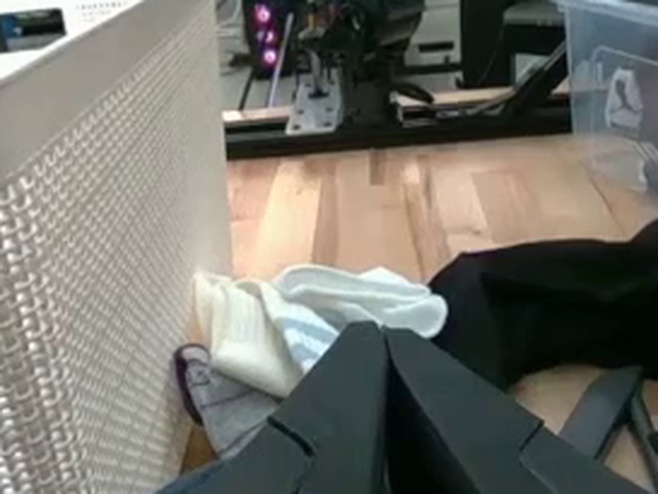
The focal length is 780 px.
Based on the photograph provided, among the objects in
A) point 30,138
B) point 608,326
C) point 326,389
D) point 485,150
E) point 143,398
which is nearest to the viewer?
point 326,389

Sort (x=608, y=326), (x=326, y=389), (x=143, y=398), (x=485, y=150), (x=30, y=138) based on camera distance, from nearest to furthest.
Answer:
(x=326, y=389) → (x=30, y=138) → (x=143, y=398) → (x=608, y=326) → (x=485, y=150)

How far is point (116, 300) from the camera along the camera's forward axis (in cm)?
26.6

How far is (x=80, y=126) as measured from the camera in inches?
9.05

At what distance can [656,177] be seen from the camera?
0.56 m

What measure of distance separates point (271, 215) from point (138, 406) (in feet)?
1.12

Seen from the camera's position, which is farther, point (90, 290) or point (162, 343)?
point (162, 343)

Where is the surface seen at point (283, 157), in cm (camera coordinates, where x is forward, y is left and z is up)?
(73.9, 4.4, 8.5)

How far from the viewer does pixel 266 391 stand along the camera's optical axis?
13.68 inches

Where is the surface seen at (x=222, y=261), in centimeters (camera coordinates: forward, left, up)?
(47.8, 6.5, -0.9)

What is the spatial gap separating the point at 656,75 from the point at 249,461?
531mm

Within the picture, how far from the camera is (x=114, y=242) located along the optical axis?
0.875 ft

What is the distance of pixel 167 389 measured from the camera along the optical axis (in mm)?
333

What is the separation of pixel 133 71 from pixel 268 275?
26.0cm

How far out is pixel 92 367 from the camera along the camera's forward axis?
243 millimetres

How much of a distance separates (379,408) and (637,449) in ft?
0.96

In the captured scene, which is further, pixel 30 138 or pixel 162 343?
pixel 162 343

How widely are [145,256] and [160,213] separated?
31 mm

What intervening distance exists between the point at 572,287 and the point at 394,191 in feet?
0.79

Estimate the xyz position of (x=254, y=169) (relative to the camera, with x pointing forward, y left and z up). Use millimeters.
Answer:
(720, 70, 72)

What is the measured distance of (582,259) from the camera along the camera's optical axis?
0.43 metres

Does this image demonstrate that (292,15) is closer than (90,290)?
No

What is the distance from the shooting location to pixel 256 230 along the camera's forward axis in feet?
1.96
